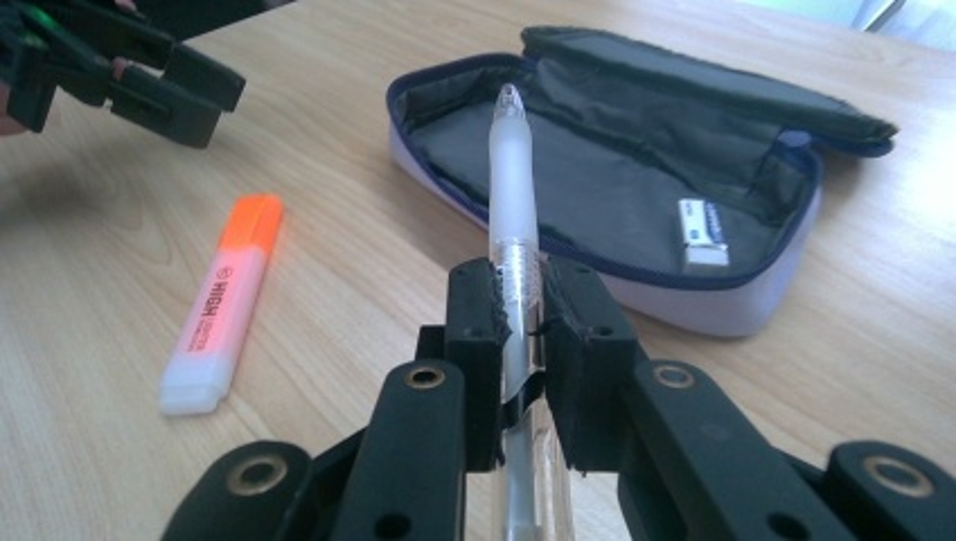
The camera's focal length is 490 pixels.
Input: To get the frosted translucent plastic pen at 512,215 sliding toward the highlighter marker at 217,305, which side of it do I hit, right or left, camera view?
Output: right
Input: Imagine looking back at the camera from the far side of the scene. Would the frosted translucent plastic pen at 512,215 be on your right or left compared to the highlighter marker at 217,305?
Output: left
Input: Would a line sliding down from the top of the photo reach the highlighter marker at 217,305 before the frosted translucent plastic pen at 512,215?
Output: no
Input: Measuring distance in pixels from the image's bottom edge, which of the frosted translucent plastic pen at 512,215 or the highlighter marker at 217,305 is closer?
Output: the highlighter marker
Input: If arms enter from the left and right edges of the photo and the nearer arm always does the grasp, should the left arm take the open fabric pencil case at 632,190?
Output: no
